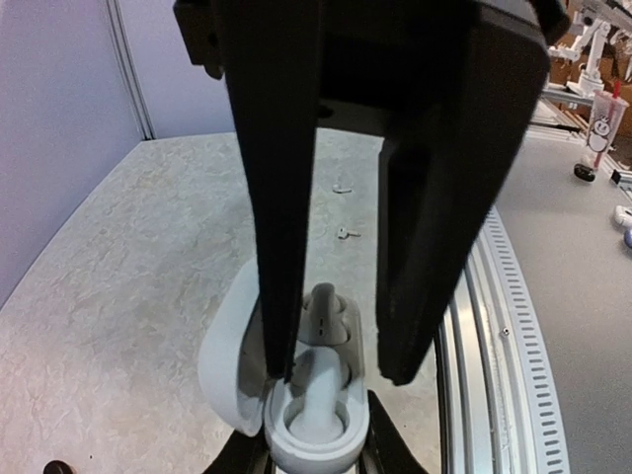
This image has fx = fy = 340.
> How far does the white stemmed earbud @ column 322, row 395 lie from the point of view of this shot?
About 7.3 cm from the camera.
> What's the camera depth reading for the open white charging case @ column 318, row 447?
The depth is 6.2 cm.
> How far do you reckon the open white charging case @ column 318, row 447 is from the spot at pixel column 162, row 59?
95.3 cm
> For the spot at pixel column 37, row 296 and the spot at pixel column 585, row 103, which is farther from the camera?
The spot at pixel column 585, row 103 is further.
> Say how far the white stemmed earbud @ column 322, row 395 is from the spot at pixel column 129, row 249.
Approximately 53.7 cm.
